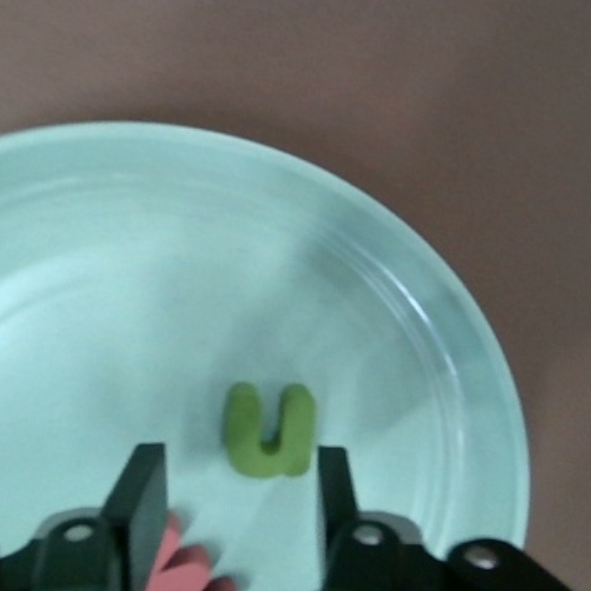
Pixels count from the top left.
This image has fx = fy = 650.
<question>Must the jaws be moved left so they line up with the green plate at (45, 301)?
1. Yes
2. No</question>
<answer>1. Yes</answer>
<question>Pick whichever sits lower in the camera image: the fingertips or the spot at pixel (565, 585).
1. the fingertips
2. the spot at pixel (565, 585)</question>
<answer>2. the spot at pixel (565, 585)</answer>
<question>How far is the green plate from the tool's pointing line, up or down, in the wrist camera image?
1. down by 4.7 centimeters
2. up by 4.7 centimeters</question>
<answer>2. up by 4.7 centimeters</answer>
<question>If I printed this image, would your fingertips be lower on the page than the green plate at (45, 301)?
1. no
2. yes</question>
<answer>2. yes</answer>
